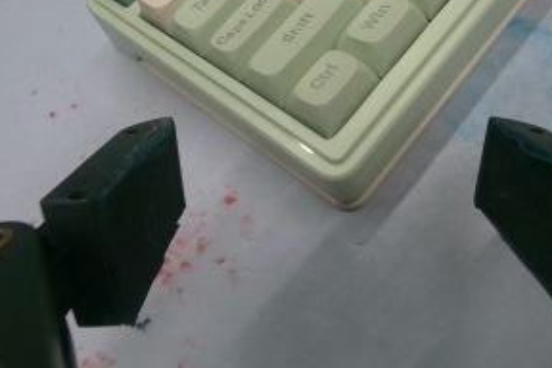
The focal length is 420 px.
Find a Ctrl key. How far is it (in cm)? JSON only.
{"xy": [338, 83], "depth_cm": 11.2}
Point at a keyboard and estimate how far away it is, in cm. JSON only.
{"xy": [321, 39], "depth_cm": 12.2}
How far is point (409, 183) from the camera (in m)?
0.125
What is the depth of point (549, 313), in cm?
10.0
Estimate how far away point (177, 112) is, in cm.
16.7
